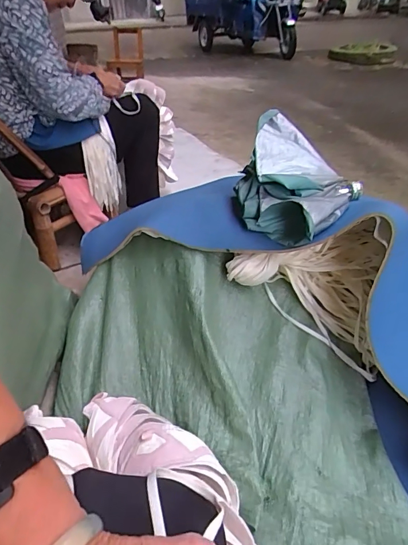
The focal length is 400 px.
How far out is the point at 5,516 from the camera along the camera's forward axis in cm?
22.4

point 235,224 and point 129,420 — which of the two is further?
point 235,224

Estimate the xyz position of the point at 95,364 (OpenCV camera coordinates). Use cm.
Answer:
(-22.2, 18.8, 81.7)

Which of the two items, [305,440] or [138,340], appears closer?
[305,440]

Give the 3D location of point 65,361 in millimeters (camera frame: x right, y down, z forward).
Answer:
(-277, 177, 803)

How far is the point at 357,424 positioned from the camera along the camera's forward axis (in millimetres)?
747

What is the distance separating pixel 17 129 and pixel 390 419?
106.9 cm

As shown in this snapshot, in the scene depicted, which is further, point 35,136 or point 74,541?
point 35,136

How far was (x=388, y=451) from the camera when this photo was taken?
743mm

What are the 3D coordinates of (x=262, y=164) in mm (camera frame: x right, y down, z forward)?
(111, -205, 759)

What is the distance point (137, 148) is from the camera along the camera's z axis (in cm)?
122.9

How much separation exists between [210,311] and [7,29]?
760 mm

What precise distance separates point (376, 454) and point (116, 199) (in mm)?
964

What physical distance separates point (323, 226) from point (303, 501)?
450 mm

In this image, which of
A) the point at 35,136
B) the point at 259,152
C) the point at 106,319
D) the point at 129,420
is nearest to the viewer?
the point at 129,420

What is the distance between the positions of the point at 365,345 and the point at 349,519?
0.302 m

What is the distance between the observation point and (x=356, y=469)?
686 millimetres

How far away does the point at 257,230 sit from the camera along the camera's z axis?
2.530 ft

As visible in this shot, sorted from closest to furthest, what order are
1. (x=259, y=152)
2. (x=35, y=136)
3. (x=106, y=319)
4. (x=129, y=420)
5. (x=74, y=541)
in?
(x=74, y=541)
(x=129, y=420)
(x=259, y=152)
(x=106, y=319)
(x=35, y=136)

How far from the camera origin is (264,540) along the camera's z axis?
1.960 ft

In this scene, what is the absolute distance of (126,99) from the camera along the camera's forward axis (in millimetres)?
1159

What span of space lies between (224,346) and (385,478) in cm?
35.5

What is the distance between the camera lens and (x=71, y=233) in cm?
130.6
